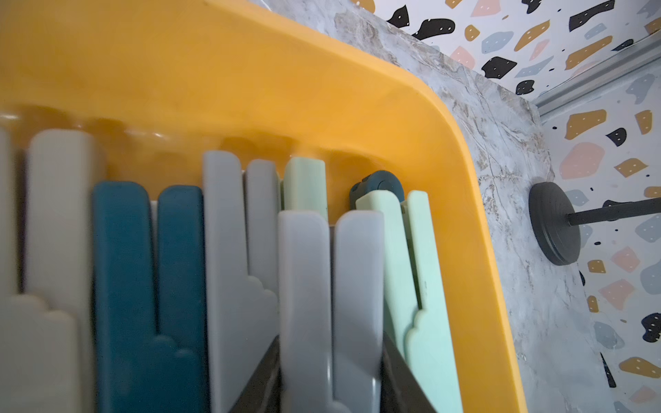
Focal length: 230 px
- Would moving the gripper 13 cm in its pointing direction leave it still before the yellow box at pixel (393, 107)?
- No.
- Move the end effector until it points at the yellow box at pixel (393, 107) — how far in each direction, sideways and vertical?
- 3.6 cm to the right, then 8.0 cm up.
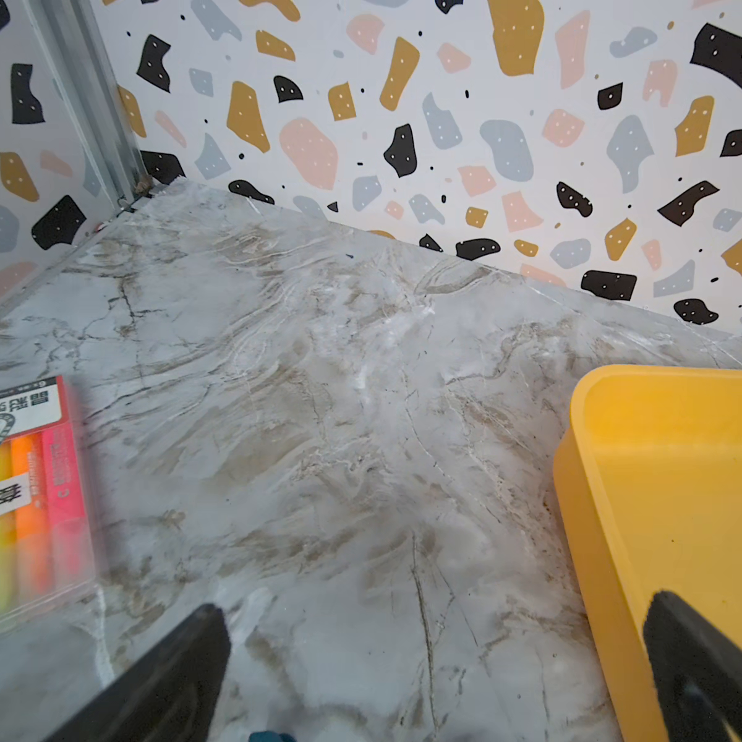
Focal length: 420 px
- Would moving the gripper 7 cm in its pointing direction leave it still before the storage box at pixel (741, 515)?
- Yes.
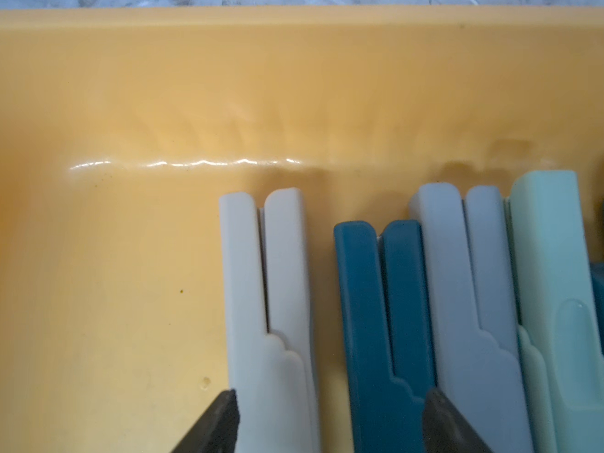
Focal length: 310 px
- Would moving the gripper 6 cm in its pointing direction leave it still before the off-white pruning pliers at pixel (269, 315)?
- No.
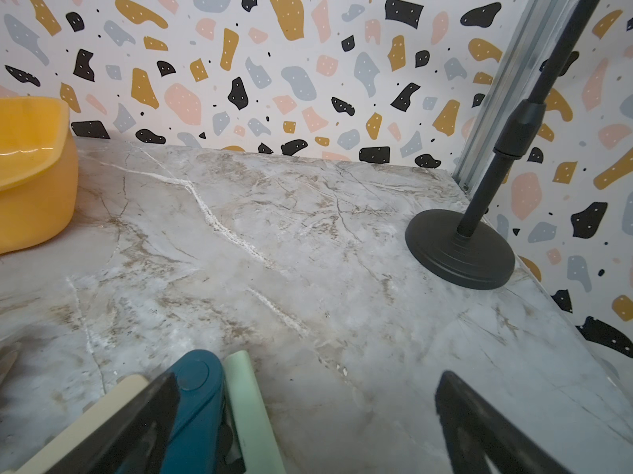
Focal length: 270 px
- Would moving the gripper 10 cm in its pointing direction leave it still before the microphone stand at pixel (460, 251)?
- Yes.
